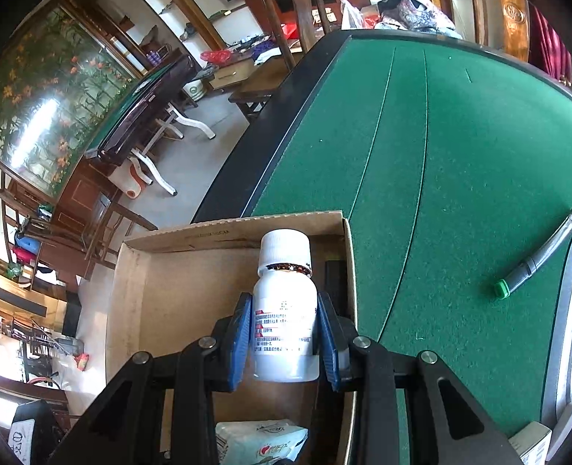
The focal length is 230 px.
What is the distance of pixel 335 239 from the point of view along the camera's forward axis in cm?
15.1

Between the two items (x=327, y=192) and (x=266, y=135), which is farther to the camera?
(x=266, y=135)

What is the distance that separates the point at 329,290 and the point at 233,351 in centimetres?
8.3

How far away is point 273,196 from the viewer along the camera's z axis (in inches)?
8.10

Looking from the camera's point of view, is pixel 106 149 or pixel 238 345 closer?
pixel 238 345

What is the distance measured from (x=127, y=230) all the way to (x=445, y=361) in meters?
2.181

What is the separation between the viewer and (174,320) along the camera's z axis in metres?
0.175

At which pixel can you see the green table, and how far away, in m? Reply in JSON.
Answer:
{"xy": [416, 155], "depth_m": 0.166}

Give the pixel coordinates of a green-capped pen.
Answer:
(535, 263)

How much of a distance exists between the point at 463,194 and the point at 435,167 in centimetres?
3.3

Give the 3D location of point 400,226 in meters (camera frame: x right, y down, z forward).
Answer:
(0.082, -0.005, 0.150)

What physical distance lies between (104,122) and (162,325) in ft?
9.399

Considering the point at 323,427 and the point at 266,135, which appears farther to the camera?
the point at 266,135

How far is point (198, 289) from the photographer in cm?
17.9

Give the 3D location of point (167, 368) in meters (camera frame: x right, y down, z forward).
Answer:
(-0.043, 0.048, 0.064)

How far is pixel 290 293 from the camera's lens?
0.336 ft

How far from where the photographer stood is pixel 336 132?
0.688 feet

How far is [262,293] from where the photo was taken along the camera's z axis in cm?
10.6

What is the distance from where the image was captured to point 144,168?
183.1cm

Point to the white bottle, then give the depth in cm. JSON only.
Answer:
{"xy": [285, 311], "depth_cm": 9.8}
